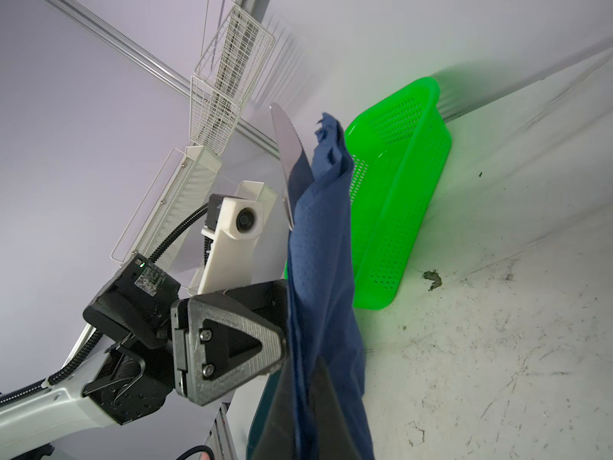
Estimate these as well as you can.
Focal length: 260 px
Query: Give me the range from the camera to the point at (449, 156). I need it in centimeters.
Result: 41.9 centimeters
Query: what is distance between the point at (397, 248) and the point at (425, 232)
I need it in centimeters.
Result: 5.7 centimeters
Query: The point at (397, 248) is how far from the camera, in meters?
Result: 0.376 meters
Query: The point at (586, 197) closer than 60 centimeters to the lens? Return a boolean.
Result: true
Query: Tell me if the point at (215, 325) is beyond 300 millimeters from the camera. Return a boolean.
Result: false
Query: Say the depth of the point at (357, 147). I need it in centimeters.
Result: 58.5 centimeters
